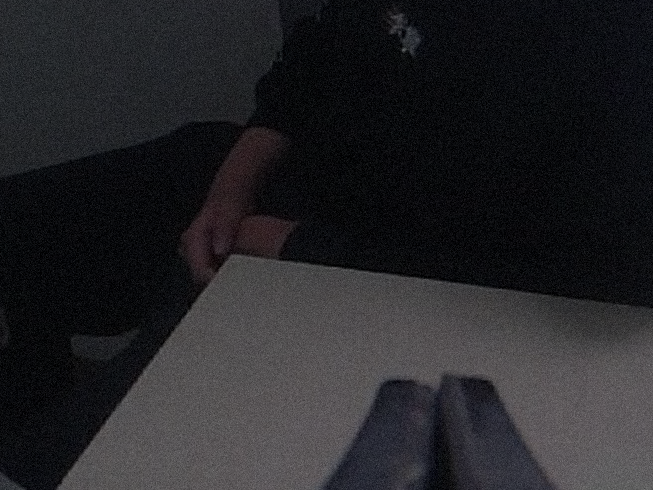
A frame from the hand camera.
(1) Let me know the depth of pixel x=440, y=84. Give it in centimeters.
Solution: 79.6 cm.
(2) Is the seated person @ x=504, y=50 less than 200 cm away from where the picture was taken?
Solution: Yes.
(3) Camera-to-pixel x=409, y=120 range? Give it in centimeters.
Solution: 84.3 cm.
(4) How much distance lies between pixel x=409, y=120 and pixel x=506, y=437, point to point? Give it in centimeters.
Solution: 75.7 cm.
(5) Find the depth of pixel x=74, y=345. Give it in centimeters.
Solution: 115.4 cm.
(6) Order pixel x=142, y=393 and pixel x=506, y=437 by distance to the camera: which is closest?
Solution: Pixel x=506, y=437.
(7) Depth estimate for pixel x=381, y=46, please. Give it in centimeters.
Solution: 86.3 cm.
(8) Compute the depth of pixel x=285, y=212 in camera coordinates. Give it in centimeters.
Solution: 101.5 cm.
